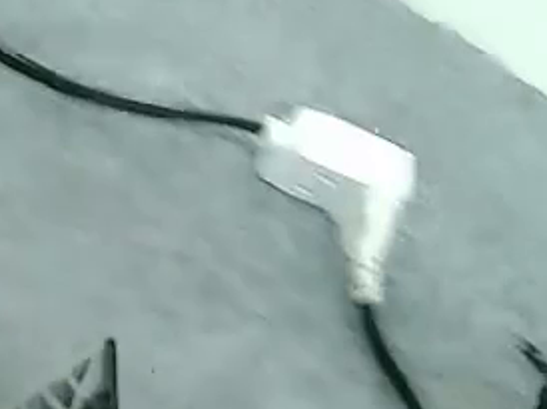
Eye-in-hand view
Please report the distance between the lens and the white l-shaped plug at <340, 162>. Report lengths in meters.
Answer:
About 0.310 metres.
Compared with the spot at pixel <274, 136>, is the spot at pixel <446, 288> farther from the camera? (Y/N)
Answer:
Y.
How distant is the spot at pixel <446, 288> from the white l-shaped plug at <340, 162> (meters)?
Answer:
About 0.085 metres.
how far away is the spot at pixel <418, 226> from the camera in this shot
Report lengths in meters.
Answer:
About 0.376 metres.
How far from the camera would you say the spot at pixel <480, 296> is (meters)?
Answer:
About 0.376 metres.
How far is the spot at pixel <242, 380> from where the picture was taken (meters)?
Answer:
About 0.261 metres.
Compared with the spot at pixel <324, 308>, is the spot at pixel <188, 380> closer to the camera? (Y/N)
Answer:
Y.
